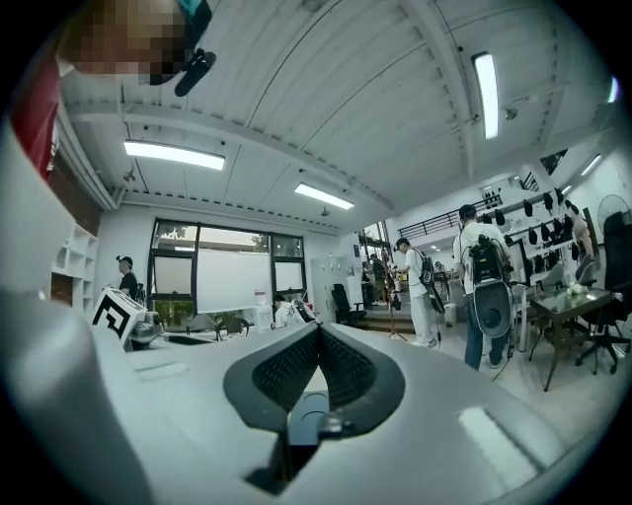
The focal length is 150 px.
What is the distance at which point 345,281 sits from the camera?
363.8 centimetres

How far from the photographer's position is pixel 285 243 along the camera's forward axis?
3.718 metres

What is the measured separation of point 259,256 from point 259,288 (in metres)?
0.718

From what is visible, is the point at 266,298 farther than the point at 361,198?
No

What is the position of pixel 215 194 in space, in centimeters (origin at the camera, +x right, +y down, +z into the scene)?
(-180.9, -97.7, 225.6)

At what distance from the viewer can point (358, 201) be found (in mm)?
3110

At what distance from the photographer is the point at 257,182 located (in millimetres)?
2188

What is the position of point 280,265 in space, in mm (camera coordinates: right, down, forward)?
(-892, 390, 3531)

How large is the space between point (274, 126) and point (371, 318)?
3718 mm

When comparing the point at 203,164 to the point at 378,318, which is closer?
the point at 203,164

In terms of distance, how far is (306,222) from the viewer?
385.7 centimetres

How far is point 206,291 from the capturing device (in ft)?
8.100

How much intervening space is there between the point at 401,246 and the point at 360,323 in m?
1.961

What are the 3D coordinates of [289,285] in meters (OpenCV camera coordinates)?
(-0.682, 0.875, 3.542)

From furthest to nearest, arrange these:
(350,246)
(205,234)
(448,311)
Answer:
1. (350,246)
2. (205,234)
3. (448,311)

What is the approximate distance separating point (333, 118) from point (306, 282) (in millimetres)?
3309

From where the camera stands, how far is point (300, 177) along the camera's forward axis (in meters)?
2.197

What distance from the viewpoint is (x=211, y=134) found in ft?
3.551

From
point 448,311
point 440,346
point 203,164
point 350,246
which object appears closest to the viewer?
point 203,164

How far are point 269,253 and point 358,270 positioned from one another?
2815mm

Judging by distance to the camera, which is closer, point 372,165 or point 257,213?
point 372,165

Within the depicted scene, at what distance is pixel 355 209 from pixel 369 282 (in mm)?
2329

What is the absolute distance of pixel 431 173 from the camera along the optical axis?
210.9 cm
